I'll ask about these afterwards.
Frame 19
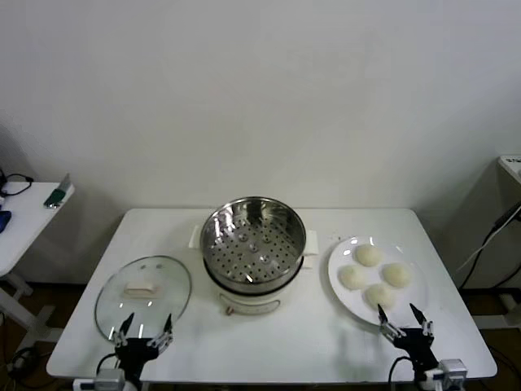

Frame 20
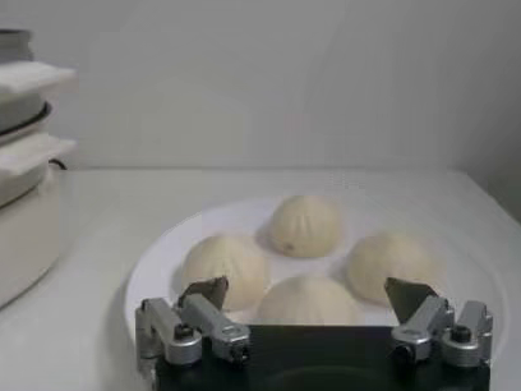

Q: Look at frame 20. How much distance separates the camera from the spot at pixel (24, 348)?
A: 33.9 cm
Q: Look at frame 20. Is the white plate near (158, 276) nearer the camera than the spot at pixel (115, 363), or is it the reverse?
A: The spot at pixel (115, 363)
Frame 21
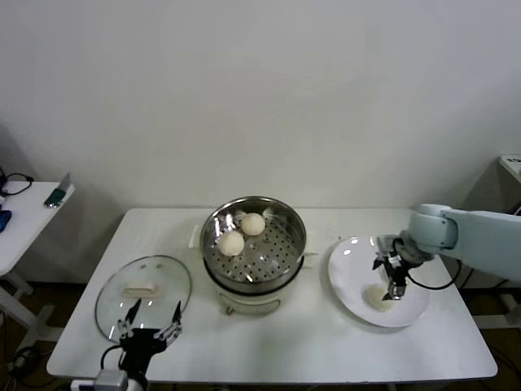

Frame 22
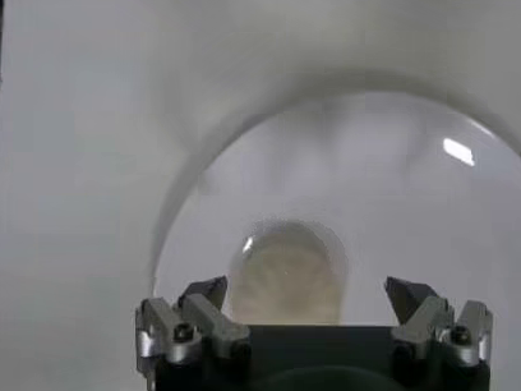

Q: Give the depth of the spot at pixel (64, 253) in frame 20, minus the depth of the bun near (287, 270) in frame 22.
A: 15.3 cm
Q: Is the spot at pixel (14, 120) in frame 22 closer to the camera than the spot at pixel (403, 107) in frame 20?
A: Yep
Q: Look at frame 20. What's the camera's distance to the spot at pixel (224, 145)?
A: 65.8 cm
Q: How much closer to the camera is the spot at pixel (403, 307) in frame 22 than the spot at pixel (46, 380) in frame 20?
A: 11.4 cm
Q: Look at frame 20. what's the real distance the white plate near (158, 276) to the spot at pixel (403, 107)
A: 43.2 cm
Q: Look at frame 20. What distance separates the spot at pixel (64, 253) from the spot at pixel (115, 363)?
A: 18.6 cm
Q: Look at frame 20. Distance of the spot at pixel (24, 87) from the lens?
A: 30.9 cm
